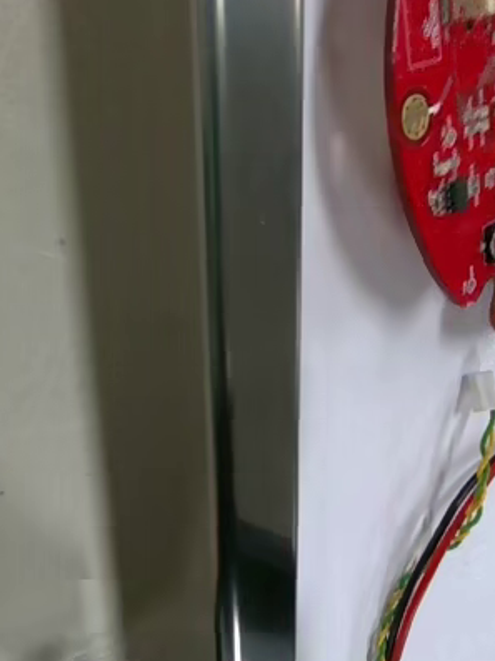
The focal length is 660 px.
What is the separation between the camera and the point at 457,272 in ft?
0.42

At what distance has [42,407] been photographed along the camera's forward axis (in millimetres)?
97

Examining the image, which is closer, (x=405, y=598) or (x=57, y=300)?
(x=57, y=300)

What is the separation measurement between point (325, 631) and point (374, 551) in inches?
0.82

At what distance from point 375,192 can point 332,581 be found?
8.3 cm

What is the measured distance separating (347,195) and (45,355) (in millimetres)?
58

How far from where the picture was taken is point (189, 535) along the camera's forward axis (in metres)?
0.12

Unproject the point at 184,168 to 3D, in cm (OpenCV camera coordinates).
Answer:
(-0.9, -2.4, 9.8)

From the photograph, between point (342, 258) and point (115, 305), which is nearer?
point (115, 305)

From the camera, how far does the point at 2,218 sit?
0.09 metres

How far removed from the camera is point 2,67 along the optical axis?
0.08m

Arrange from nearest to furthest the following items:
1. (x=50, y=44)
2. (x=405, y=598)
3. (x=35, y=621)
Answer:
(x=50, y=44) < (x=35, y=621) < (x=405, y=598)

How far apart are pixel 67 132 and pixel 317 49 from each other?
0.04 meters

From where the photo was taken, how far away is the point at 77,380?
0.324 feet

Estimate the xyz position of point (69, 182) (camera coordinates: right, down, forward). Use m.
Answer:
(-0.024, -0.020, 0.091)

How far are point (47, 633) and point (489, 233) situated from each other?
0.11 metres

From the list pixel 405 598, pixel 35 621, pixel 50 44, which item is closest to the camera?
pixel 50 44

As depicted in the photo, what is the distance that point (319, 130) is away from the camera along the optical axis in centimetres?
11.0

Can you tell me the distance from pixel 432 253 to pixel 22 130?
0.239 ft

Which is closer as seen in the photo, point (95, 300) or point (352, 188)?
point (95, 300)

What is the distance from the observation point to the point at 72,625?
0.11 metres

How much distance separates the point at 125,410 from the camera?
104 millimetres

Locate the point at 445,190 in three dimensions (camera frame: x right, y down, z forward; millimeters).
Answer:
(36, -25, 119)
